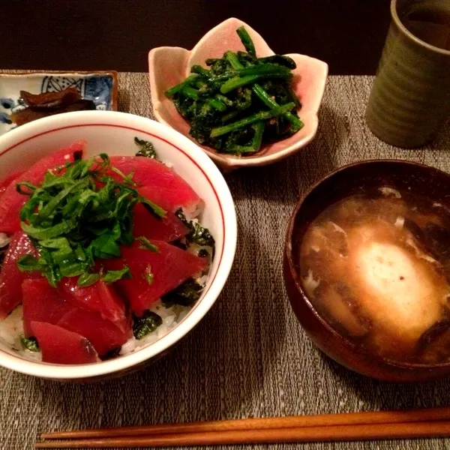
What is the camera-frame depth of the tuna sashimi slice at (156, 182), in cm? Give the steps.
Edge pixels: (129, 156), (195, 216)
Real span across the view ≈ 5.6 cm
Span in the image = √((195 - 129)² + (216 - 156)²) = 89 px
Focal length ≈ 630 px
Depth = focal length × real span / span in the image = 630 × 5.6 / 89 = 39.6 cm
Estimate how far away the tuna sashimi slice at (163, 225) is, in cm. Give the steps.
Edge pixels: (133, 219), (187, 230)
Real span across the view ≈ 3.3 cm
Span in the image = √((187 - 133)² + (230 - 219)²) = 55 px
Depth = focal length × real span / span in the image = 630 × 3.3 / 55 = 37.8 cm
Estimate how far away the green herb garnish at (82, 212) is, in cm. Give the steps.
Edge pixels: (20, 214), (165, 214)
Real span across the view ≈ 8.2 cm
Span in the image = 165 - 20 = 145 px
Depth = focal length × real span / span in the image = 630 × 8.2 / 145 = 35.6 cm
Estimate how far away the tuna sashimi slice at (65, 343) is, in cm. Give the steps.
Edge pixels: (30, 323), (99, 360)
Real span across the view ≈ 4.3 cm
Span in the image = √((99 - 30)² + (360 - 323)²) = 78 px
Depth = focal length × real span / span in the image = 630 × 4.3 / 78 = 34.7 cm
